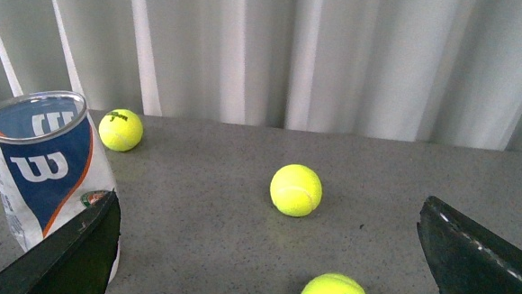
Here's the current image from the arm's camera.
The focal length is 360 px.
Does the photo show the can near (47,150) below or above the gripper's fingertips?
In the photo, the can near (47,150) is above the gripper's fingertips.
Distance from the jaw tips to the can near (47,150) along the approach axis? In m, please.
0.144 meters or so.
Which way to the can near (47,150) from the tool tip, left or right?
That's left.
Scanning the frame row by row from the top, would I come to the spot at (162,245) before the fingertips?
No.
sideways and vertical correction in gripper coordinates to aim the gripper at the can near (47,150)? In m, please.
Move the gripper 0.148 meters left and 0.080 meters down.
